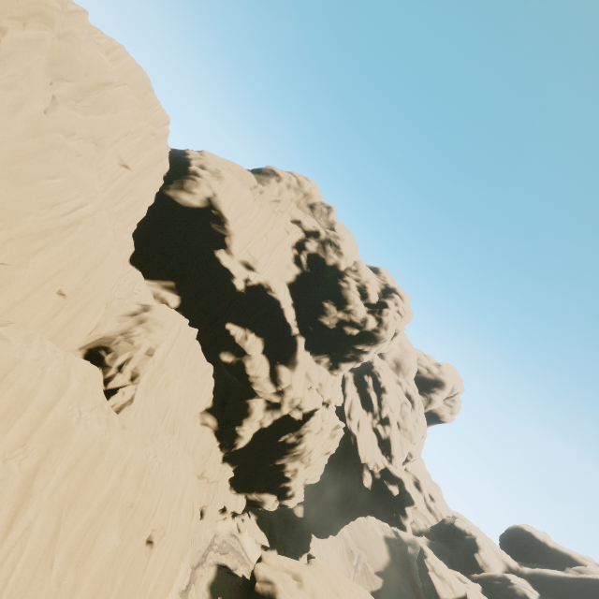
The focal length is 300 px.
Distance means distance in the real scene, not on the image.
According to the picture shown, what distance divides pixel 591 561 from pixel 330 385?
94403mm

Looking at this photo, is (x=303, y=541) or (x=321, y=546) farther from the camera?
(x=321, y=546)

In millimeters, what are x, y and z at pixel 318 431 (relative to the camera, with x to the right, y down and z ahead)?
(2298, 15863, 35875)

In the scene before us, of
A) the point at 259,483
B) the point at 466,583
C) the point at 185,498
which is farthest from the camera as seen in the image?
the point at 466,583

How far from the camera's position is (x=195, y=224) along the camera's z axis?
33656mm

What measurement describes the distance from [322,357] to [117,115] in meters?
32.8

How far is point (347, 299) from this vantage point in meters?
40.6

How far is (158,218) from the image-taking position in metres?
32.8

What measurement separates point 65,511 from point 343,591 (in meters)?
30.8

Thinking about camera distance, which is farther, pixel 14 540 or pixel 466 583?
pixel 466 583

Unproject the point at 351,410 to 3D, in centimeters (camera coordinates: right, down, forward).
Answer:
(938, 2003, 5409)

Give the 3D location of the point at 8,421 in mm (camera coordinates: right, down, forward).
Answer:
(-8945, 3760, 9219)

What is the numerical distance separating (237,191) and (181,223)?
7704 millimetres

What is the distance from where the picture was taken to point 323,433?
36344 millimetres

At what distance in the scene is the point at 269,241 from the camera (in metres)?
39.3

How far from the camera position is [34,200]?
13.4 meters

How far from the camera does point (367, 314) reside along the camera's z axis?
41.8 meters

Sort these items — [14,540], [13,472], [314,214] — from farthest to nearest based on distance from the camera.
[314,214] > [13,472] > [14,540]

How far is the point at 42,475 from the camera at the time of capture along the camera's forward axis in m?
9.23

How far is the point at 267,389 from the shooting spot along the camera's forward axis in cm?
3400

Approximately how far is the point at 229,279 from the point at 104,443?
84.0ft

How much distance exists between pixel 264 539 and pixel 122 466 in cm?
4048
